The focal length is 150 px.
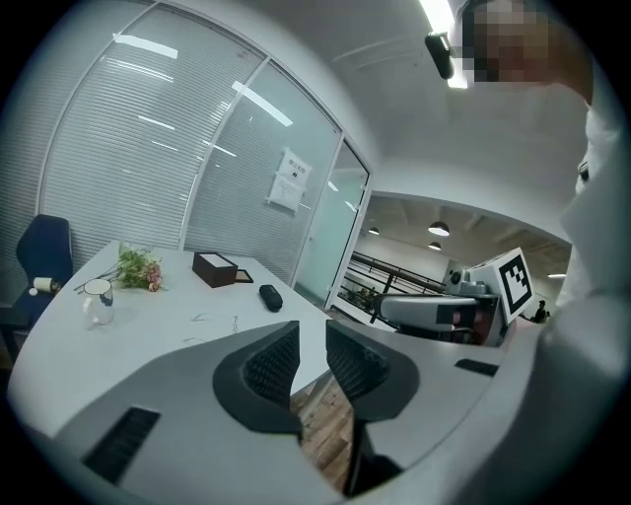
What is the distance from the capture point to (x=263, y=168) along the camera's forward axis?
1.04 m

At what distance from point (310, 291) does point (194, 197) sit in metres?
1.76

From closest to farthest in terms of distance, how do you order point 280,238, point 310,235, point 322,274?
1. point 280,238
2. point 310,235
3. point 322,274

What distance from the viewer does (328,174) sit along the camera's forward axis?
154.0 cm

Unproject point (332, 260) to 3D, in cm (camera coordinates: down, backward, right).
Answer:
(17.4, -226.2, 27.5)

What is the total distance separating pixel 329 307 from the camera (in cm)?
247.8

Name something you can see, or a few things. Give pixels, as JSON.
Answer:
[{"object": "glasses", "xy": [218, 320]}]

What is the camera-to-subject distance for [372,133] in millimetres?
1913

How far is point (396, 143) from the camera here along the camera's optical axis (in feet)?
7.08

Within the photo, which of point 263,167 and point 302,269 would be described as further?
point 302,269

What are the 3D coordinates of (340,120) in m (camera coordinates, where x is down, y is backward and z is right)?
(-1.506, -1.402, 0.301)

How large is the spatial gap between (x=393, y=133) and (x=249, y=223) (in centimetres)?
301.3

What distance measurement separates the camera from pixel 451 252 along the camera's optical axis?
3.09 meters

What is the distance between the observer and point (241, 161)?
902mm

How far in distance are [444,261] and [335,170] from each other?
373.4 cm

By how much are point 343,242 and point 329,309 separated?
119.5 cm

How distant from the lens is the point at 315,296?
222.4cm

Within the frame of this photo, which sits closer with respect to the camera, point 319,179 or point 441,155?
point 319,179
